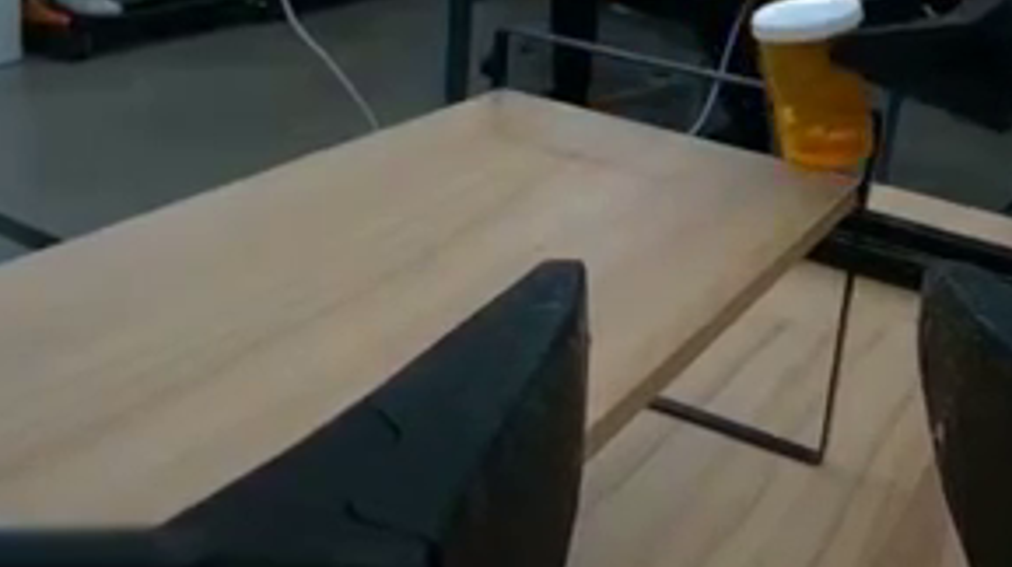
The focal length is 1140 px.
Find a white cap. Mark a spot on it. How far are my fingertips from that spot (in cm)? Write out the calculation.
Where the fingertips would meet: at (774, 325), depth ≈ 11.0 cm
White cap: at (807, 15), depth ≈ 47.5 cm
Ahead = object depth − fingertip depth = 47.5 − 11.0 = 36.5 cm
Right of the fingertips ≈ 4.8 cm
Down from the fingertips ≈ -6.6 cm
Total distance = √(ahead² + right² + down²) = √(36.5² + 4.8² + (-6.6)²) = 37.4 cm
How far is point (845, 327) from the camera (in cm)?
69.6
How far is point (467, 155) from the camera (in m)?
0.497
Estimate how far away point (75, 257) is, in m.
0.365
